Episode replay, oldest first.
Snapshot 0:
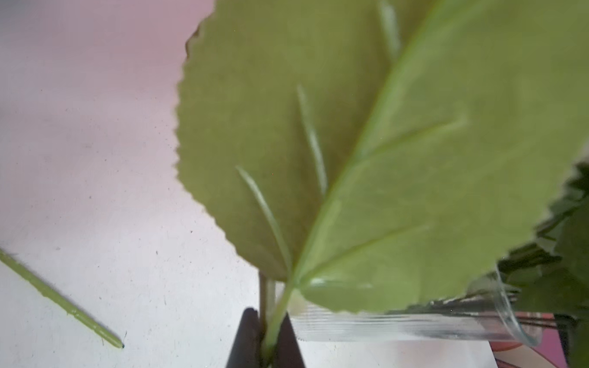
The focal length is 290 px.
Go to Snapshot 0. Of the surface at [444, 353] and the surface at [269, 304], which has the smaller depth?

The nearer one is the surface at [269, 304].

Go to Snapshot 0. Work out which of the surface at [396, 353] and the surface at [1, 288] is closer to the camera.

The nearer one is the surface at [1, 288].

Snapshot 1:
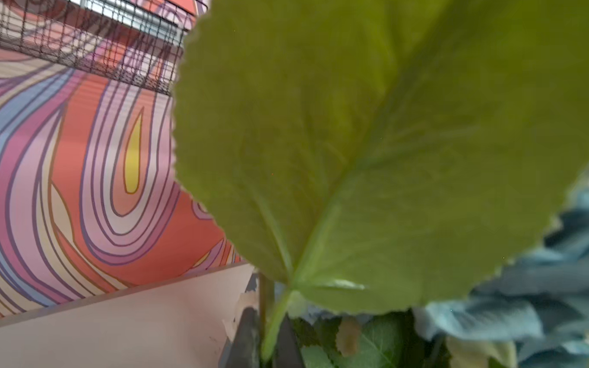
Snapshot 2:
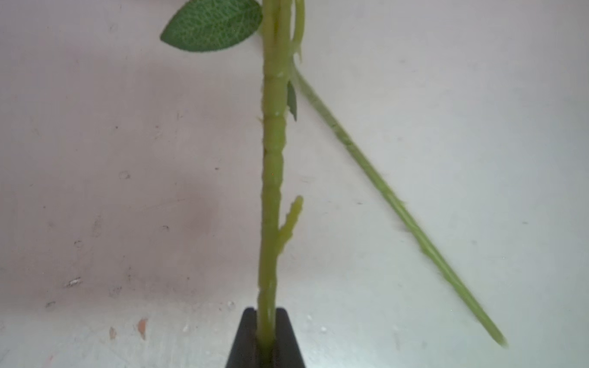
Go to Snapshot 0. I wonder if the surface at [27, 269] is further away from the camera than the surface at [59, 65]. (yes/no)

no

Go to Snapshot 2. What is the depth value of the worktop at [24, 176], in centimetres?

11.2 cm from the camera.

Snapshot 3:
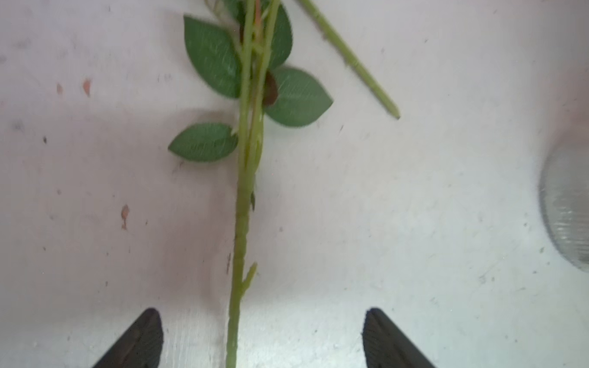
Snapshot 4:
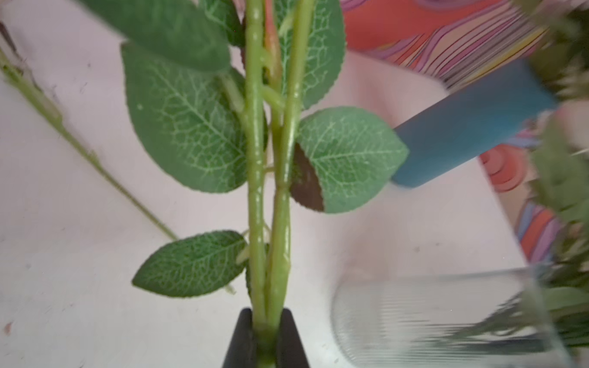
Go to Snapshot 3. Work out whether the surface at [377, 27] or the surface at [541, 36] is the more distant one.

The surface at [541, 36] is the farther one.

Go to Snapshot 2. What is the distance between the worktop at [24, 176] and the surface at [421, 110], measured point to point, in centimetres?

It comes to 19.6 cm.

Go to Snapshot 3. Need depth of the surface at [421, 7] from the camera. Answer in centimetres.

It's roughly 20.4 cm from the lens.

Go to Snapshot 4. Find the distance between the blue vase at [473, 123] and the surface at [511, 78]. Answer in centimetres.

I'd say 5.9 cm.

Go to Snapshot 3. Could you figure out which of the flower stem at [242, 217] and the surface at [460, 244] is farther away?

The surface at [460, 244] is the more distant one.

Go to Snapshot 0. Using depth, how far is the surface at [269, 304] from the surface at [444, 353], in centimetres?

approx 53.7 cm

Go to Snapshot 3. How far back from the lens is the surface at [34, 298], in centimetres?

That's 12.1 cm.

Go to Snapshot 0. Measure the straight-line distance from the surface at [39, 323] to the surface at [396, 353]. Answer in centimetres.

It comes to 40.9 cm.

